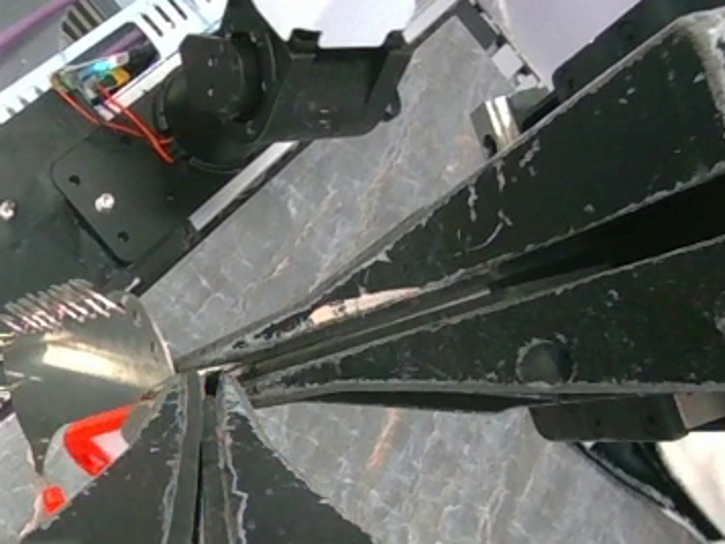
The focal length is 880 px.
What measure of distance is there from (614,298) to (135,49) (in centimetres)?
42.2

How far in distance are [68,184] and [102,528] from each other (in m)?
0.406

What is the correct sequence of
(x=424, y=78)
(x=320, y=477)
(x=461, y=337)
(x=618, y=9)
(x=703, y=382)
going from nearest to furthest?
(x=703, y=382) < (x=461, y=337) < (x=320, y=477) < (x=424, y=78) < (x=618, y=9)

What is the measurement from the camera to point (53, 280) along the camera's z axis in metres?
0.445

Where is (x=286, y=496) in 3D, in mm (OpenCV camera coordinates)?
(-8, 23, 91)

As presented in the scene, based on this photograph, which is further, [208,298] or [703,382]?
[208,298]

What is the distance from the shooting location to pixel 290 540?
7.9cm

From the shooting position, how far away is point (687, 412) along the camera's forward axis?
0.555 ft

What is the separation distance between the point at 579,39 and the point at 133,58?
1.213ft

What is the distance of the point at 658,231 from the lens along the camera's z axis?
143mm

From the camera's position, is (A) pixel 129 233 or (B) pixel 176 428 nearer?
(B) pixel 176 428

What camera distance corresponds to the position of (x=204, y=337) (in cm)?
48.8

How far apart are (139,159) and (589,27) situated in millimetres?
387

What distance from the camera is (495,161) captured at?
0.494 ft

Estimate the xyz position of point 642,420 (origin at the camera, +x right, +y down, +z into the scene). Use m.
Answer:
(0.052, 0.028, 0.176)

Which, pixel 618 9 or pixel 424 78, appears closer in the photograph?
pixel 424 78

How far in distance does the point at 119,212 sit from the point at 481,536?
29.5cm

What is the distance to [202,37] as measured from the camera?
42.2 centimetres

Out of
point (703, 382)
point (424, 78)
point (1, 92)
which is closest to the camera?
point (703, 382)

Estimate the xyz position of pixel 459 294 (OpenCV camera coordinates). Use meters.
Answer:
(0.016, 0.004, 0.159)

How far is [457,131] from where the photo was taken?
626 mm

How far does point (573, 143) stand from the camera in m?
0.140

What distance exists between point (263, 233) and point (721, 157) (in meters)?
0.416
